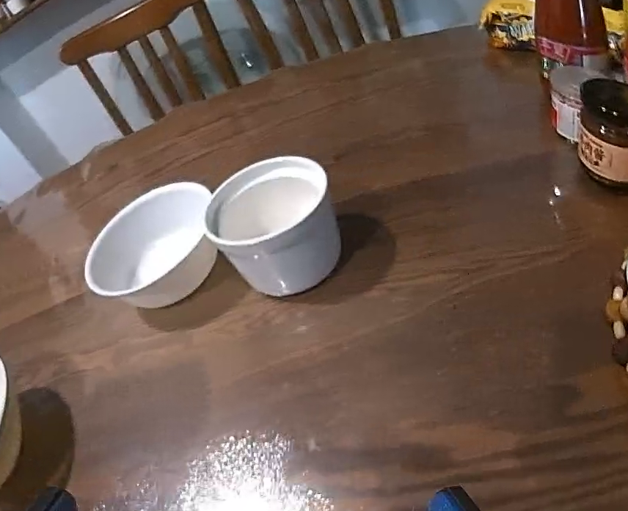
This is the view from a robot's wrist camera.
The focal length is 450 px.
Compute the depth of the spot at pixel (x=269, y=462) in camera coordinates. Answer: about 22.8 centimetres
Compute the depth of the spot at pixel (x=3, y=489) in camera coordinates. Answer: about 26.0 centimetres
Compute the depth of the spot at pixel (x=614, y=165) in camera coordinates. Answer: about 27.6 centimetres
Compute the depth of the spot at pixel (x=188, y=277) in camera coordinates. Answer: about 31.4 centimetres
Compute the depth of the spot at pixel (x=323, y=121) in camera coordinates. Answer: about 46.7 centimetres
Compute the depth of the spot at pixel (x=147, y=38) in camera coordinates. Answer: about 110.1 centimetres
